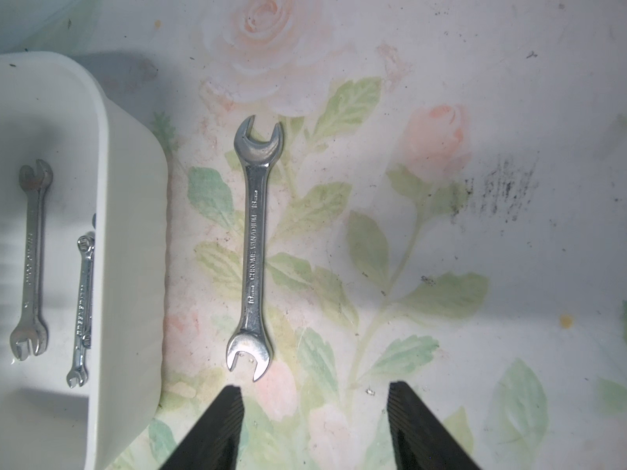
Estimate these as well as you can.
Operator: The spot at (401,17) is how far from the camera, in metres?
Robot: 0.19 metres
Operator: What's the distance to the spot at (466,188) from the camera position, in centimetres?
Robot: 17 centimetres
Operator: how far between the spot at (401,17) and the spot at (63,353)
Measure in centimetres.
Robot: 35 centimetres
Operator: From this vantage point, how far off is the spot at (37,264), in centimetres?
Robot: 21 centimetres
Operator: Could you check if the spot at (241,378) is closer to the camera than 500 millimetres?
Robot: yes
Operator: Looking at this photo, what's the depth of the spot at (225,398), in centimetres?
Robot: 8 centimetres
